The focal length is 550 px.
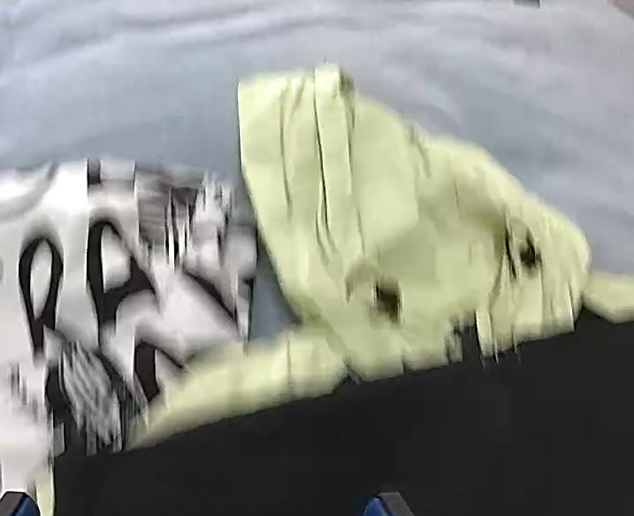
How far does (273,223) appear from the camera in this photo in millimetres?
375

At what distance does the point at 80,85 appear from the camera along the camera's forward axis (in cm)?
55.9

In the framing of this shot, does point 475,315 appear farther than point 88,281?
Yes

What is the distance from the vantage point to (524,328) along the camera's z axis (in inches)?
14.90

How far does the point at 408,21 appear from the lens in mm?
658

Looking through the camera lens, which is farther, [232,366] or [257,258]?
[257,258]

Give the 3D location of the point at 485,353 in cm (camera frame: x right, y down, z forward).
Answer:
(11.5, 5.9, 35.4)

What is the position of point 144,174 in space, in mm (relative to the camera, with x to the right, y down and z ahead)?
(-125, -65, 390)

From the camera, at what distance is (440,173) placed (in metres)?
0.416

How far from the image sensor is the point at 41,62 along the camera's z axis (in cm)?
61.0

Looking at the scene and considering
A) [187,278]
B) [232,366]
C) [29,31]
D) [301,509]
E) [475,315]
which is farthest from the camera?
[29,31]

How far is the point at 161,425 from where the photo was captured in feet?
0.891

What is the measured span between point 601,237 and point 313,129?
0.904ft

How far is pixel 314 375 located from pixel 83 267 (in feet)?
0.538

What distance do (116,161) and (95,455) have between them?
0.992 ft

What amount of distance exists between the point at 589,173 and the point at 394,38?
273mm

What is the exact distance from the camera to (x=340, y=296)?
359mm

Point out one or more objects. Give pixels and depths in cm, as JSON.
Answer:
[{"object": "crumpled pale-green garment", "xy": [385, 214], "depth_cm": 40.0}, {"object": "grey-blue fleecy bedspread", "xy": [164, 28], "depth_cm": 63.4}]
